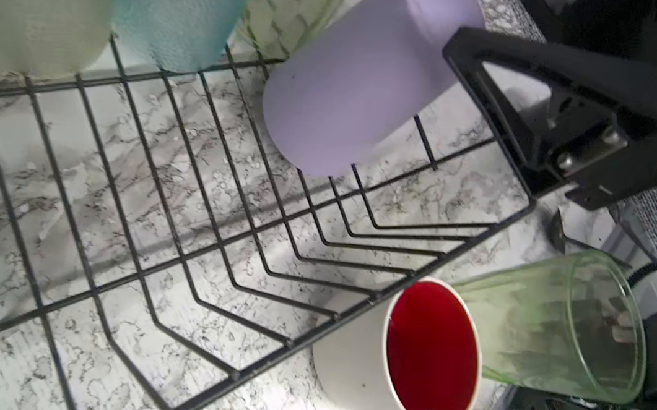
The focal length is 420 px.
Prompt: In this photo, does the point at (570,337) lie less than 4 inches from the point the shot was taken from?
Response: no

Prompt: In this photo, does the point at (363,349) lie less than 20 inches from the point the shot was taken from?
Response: yes

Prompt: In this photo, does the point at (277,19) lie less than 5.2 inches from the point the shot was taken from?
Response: no

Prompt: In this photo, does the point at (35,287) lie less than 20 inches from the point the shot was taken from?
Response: yes

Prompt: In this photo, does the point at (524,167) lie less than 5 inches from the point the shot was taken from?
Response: no

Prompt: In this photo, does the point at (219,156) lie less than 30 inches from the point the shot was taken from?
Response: yes

